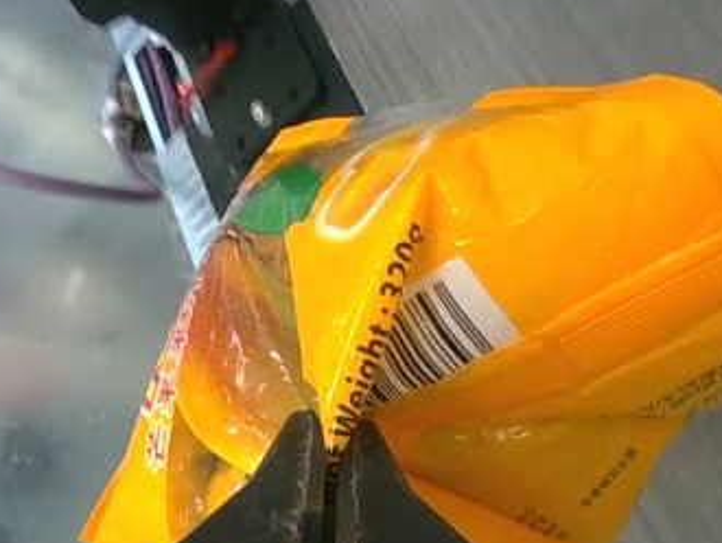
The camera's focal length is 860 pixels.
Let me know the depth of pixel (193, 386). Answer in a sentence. Looking through the camera, pixel (193, 386) is about 16.9 centimetres away.
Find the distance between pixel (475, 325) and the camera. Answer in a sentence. The camera is separated from pixel (475, 325) by 12.9 centimetres.
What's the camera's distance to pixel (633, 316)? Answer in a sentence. Along the camera's viewing axis, pixel (633, 316) is 13.1 centimetres out.
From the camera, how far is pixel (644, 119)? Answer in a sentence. The distance from the camera to pixel (644, 119) is 13.3 centimetres.
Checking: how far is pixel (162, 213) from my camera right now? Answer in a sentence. The distance between the lens and pixel (162, 213) is 50.2 centimetres.
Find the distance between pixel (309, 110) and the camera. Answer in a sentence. The range from the camera to pixel (309, 110) is 44.6 centimetres.
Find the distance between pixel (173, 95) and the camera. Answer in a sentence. From the look of it, pixel (173, 95) is 51.6 centimetres from the camera.
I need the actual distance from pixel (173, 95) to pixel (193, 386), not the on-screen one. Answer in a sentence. The vector from pixel (173, 95) to pixel (193, 386) has a length of 37.7 centimetres.
